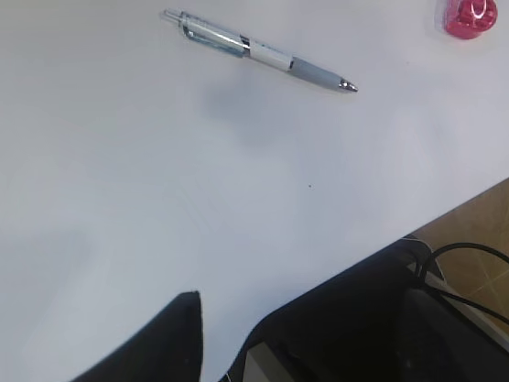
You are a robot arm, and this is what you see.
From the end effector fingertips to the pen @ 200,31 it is 0.263 m.
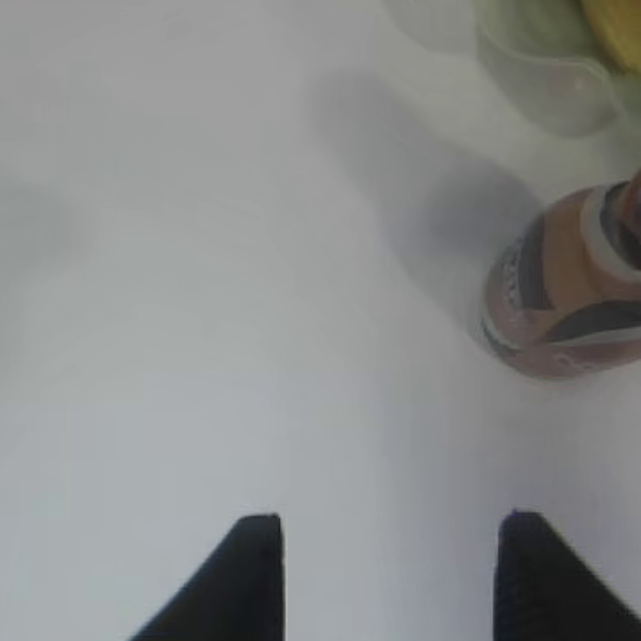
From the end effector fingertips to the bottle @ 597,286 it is 0.150 m.
